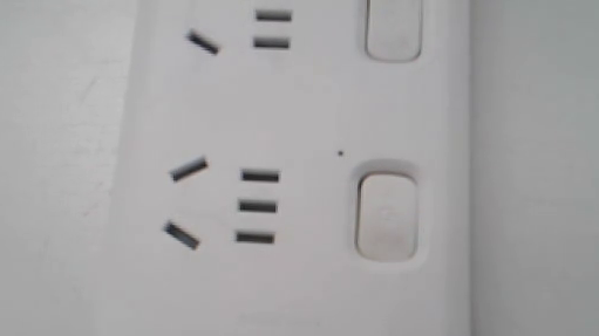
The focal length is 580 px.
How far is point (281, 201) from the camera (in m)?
0.110
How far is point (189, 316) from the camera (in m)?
0.105
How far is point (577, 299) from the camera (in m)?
0.137
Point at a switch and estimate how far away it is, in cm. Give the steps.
Location: (388, 198)
Edge pixels: (385, 261), (390, 175)
Apparent size = √((390 - 385)² + (261 - 175)²) = 86 px
Physical size ≈ 1.7 cm
Distance from the camera = focal length · physical size / apparent size = 580 · 1.7 / 86 = 11.5 cm
